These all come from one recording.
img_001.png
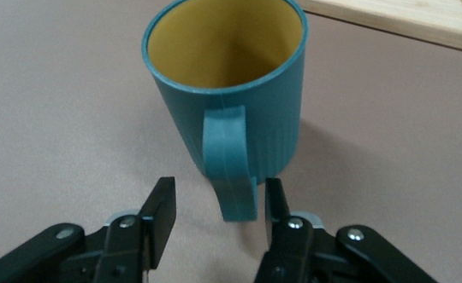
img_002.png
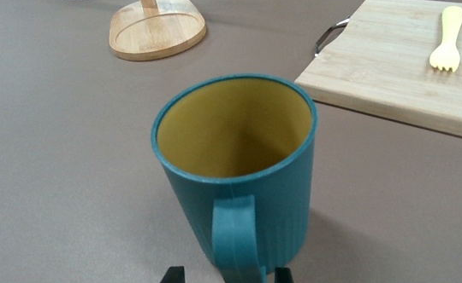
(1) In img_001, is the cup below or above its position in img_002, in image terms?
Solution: Above
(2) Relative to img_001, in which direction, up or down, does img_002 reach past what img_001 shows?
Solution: Up
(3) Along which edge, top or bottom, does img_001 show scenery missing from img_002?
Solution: Bottom
